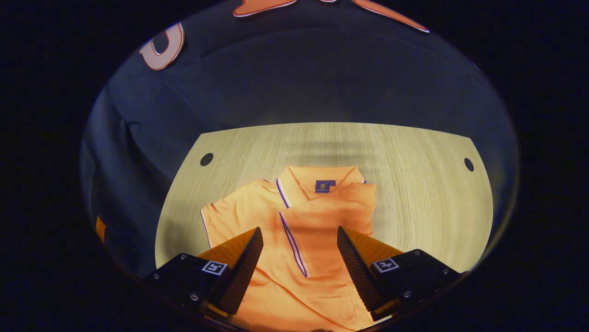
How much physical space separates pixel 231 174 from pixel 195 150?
0.829 feet

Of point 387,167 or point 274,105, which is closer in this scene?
point 387,167

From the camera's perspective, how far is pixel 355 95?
0.946 feet

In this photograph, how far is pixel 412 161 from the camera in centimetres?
28.1

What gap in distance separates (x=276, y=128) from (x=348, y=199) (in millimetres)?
311

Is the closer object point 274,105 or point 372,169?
point 372,169

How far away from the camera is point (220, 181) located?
1.155 feet

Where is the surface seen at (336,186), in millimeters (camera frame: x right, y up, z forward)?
(81, -36, 282)

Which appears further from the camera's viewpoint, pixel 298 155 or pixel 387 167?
pixel 298 155

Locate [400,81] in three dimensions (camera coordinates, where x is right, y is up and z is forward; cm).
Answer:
(23.0, 21.9, 20.6)

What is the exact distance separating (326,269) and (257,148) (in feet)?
1.193

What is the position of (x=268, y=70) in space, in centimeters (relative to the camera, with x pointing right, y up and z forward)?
(-5.9, 24.3, 24.8)

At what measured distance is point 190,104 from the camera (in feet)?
1.132

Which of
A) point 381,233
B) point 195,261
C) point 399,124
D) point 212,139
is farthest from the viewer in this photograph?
point 212,139

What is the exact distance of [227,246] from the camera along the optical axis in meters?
0.100

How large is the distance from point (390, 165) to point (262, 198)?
29.5cm

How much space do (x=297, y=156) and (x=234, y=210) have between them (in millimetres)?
205

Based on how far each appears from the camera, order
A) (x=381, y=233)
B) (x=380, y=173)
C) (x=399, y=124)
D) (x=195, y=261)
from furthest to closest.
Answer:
(x=399, y=124) > (x=380, y=173) > (x=381, y=233) > (x=195, y=261)

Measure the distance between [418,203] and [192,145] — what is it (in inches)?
29.70

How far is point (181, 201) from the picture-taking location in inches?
13.28

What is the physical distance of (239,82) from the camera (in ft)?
0.933

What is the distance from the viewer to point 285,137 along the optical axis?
1.323 ft

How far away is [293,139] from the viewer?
0.393 metres
